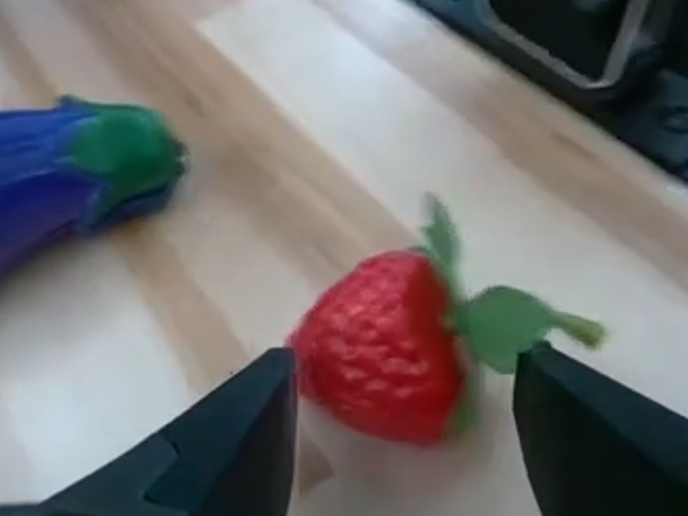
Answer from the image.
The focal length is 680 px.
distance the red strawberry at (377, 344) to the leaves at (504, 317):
0.9 in
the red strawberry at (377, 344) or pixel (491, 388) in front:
the red strawberry at (377, 344)
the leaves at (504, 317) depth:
4.6 in
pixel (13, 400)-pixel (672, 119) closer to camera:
pixel (13, 400)
